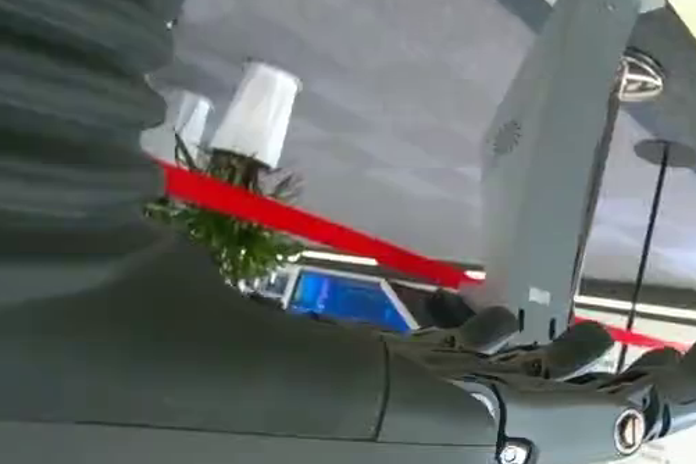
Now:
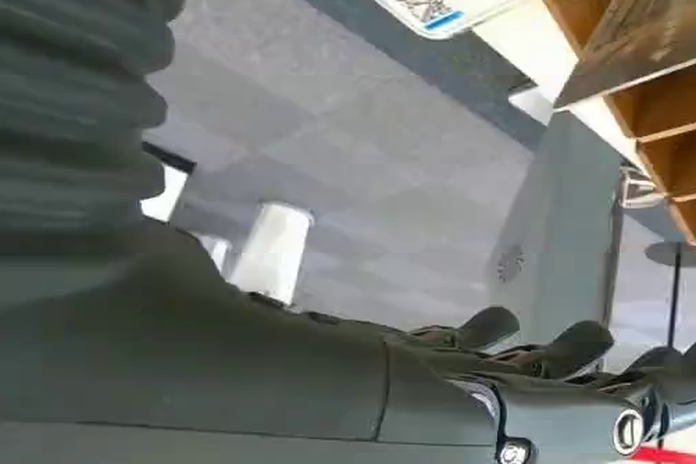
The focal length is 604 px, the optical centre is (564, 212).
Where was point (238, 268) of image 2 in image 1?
[220, 132]
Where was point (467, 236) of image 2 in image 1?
[457, 117]
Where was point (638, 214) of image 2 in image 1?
[632, 108]
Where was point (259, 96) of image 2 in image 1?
out of view
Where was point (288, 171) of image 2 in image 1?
[278, 30]
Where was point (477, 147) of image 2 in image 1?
[477, 22]
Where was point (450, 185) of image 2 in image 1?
[446, 61]
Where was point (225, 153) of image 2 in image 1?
[213, 3]
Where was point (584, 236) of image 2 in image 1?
[581, 118]
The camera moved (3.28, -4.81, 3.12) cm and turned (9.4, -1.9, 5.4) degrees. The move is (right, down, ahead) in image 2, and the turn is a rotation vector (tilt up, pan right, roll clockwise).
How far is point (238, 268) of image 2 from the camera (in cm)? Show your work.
Match in image 1: (220, 132)
Lens distortion: small
Corrected for the turn = (220, 132) rotated by (-9.4, 1.9, -5.4) degrees = (246, 263)
Parallax in x = 246 - 238 = 8 px, too small to triangulate
Estimated depth: about 267.5 cm
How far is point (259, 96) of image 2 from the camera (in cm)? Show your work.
Match in image 1: out of view, so can't triangulate
Estimated depth: about 190.6 cm
